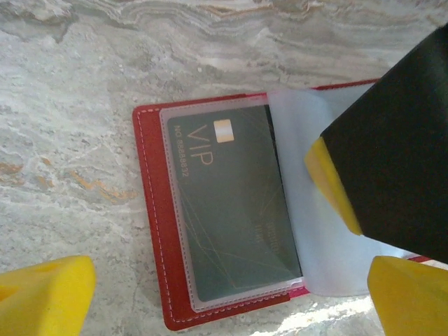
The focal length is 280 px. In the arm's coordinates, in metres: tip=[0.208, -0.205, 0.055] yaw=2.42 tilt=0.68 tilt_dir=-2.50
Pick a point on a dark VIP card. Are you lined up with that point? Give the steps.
Dark VIP card: at (234, 211)
Spot straight below the gripper: (218, 260)
Offset right in the image ~ 0.006 m
Offset up in the image ~ 0.023 m
Image right, in the arm's axes = (cos(yaw), sin(yaw)) = (cos(2.42), sin(2.42)) = (-0.751, 0.661)
Image up, in the arm's axes = (-sin(yaw), cos(yaw)) = (-0.661, -0.751)
Move = offset right * image right + offset up * image up = 0.006 * (-0.751, 0.661) + 0.023 * (-0.661, -0.751) = (-0.020, -0.013) m
Goal = tip + move = (0.208, -0.205) + (-0.020, -0.013) = (0.188, -0.218) m
Distance to move = sqrt((-0.020)**2 + (-0.013)**2) = 0.024 m
Lined up (within 0.02 m)? 0.024 >= 0.02, so no
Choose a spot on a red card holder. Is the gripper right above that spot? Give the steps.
Red card holder: at (152, 217)
Spot straight below the gripper: (218, 260)
Offset right in the image ~ -0.031 m
Offset up in the image ~ 0.019 m
Image right, in the arm's axes = (cos(yaw), sin(yaw)) = (cos(2.42), sin(2.42)) = (-0.751, 0.661)
Image up, in the arm's axes = (-sin(yaw), cos(yaw)) = (-0.661, -0.751)
Move = offset right * image right + offset up * image up = -0.031 * (-0.751, 0.661) + 0.019 * (-0.661, -0.751) = (0.011, -0.035) m
Goal = tip + move = (0.208, -0.205) + (0.011, -0.035) = (0.219, -0.240) m
Distance to move = sqrt(0.011**2 + (-0.035)**2) = 0.037 m
Lined up (within 0.02 m)? 0.037 >= 0.02, so no
